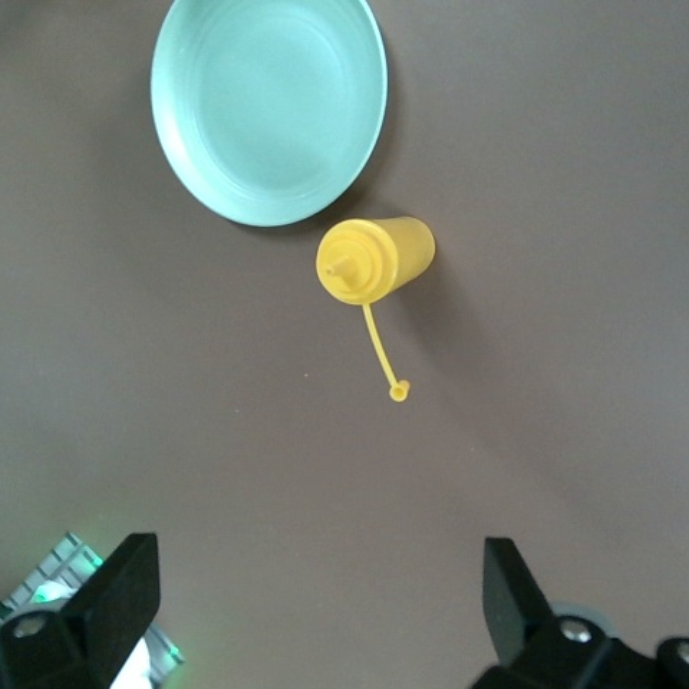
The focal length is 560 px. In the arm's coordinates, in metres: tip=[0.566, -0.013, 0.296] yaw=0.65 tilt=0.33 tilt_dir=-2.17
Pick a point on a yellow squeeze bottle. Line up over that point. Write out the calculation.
Yellow squeeze bottle: pixel (366, 257)
Spot straight below the gripper: (461, 342)
Gap right in the image ≈ -0.032 m
Gap up in the image ≈ 0.076 m
Image right, in the arm's axes = (cos(yaw), sin(yaw)) = (cos(0.65), sin(0.65)) = (0.796, 0.605)
Image up, in the arm's axes = (-sin(yaw), cos(yaw)) = (-0.605, 0.796)
Move = gap right * image right + gap up * image up = -0.032 * (0.796, 0.605) + 0.076 * (-0.605, 0.796) = (-0.071, 0.041) m
New position = tip + move = (0.566, -0.013) + (-0.071, 0.041) = (0.495, 0.028) m
Length of the move = sqrt((-0.071)^2 + 0.041^2) = 0.082 m
Lined up already (within 0.02 m)? 0.082 >= 0.02, so no
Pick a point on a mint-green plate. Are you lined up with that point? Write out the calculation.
Mint-green plate: pixel (270, 86)
Spot straight below the gripper: (461, 342)
Gap right in the image ≈ -0.154 m
Gap up in the image ≈ 0.200 m
Image right, in the arm's axes = (cos(yaw), sin(yaw)) = (cos(0.65), sin(0.65)) = (0.796, 0.605)
Image up, in the arm's axes = (-sin(yaw), cos(yaw)) = (-0.605, 0.796)
Move = gap right * image right + gap up * image up = -0.154 * (0.796, 0.605) + 0.200 * (-0.605, 0.796) = (-0.244, 0.066) m
New position = tip + move = (0.566, -0.013) + (-0.244, 0.066) = (0.322, 0.053) m
Length of the move = sqrt((-0.244)^2 + 0.066^2) = 0.253 m
Lined up (within 0.02 m)? 0.253 >= 0.02, so no
